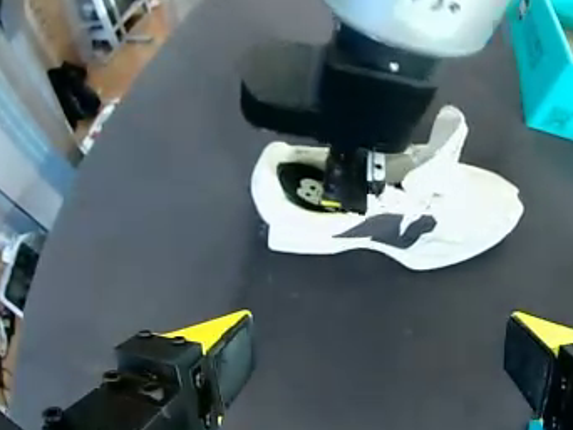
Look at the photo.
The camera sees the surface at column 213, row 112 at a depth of 48.7 cm.
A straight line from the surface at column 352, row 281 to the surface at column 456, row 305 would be 11.5 cm long.
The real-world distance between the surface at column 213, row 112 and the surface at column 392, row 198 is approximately 30.9 cm.
